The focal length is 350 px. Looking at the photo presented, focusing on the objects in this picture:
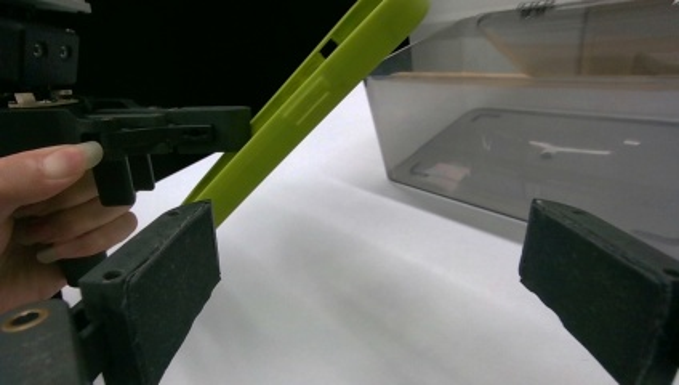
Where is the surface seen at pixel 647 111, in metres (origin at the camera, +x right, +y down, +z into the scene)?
(0.134, -0.035, 0.150)

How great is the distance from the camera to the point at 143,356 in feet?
0.209

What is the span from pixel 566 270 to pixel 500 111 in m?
0.144

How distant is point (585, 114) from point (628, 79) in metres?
0.022

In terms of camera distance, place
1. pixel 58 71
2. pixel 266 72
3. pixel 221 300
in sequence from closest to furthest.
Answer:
pixel 58 71 → pixel 221 300 → pixel 266 72

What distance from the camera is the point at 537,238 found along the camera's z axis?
0.085 m

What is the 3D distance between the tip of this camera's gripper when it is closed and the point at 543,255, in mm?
51

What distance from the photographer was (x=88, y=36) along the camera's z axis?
96.6cm

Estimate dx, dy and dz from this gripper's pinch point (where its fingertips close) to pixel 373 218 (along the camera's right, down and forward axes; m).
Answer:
(0.019, 0.015, 0.164)

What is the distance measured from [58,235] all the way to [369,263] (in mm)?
182

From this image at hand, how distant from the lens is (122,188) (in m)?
0.180

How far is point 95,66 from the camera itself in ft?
3.273

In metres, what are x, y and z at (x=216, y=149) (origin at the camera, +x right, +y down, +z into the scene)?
(-0.066, -0.023, 0.188)

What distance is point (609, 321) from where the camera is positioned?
6.6cm

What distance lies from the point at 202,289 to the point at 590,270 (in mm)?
86

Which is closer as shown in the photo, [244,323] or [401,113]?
[244,323]

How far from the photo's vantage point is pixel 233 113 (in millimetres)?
184

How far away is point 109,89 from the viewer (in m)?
1.039

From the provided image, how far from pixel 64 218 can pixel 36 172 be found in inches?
1.89

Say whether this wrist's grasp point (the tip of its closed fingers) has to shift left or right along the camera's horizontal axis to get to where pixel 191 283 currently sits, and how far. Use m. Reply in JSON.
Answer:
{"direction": "left", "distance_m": 0.043}

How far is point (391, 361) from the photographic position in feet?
0.575

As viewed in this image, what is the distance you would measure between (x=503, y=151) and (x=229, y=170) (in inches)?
6.37

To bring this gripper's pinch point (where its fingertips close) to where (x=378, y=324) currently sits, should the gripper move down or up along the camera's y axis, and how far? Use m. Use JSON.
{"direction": "down", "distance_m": 0.068}

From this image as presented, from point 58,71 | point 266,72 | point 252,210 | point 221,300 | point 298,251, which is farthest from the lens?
point 266,72

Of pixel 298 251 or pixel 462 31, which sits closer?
pixel 298 251

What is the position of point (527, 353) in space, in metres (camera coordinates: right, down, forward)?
(0.088, 0.075, 0.161)

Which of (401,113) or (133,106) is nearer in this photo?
(133,106)
